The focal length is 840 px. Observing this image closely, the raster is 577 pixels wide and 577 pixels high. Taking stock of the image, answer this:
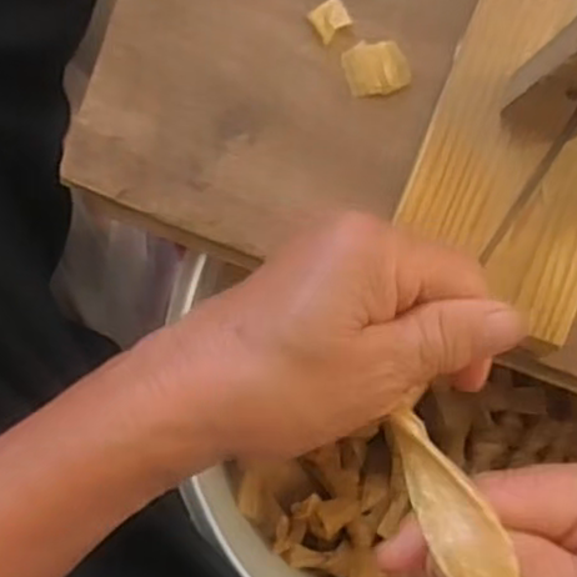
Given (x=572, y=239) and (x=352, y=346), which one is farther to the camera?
(x=572, y=239)

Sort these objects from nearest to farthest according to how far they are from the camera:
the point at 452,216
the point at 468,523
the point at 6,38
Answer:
the point at 468,523, the point at 452,216, the point at 6,38

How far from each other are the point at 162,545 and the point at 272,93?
21.0 centimetres

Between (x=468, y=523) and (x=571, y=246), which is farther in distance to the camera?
(x=571, y=246)

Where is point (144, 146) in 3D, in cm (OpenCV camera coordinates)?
(-6.2, -5.8, 38.4)

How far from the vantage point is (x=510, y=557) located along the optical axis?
8.81 inches

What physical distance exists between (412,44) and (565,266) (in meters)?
0.12

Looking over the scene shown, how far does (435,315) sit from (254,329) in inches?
2.26

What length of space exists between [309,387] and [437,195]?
5.92 inches

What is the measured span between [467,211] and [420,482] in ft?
0.50

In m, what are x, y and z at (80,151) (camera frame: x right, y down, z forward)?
(-0.089, -0.056, 0.380)

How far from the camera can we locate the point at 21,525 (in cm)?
24.1

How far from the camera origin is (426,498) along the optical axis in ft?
0.80

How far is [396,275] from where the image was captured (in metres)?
0.26

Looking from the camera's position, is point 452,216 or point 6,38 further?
point 6,38

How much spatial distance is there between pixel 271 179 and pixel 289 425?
16.6 cm

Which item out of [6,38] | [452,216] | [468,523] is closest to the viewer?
[468,523]

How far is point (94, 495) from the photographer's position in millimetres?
248

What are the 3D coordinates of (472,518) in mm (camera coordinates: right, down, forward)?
(52, 65, 231)

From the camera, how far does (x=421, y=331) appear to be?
0.849 ft

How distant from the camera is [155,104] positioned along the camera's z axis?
0.39m

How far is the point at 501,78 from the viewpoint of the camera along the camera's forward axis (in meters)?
0.38

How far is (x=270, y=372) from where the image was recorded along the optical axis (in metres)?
0.24
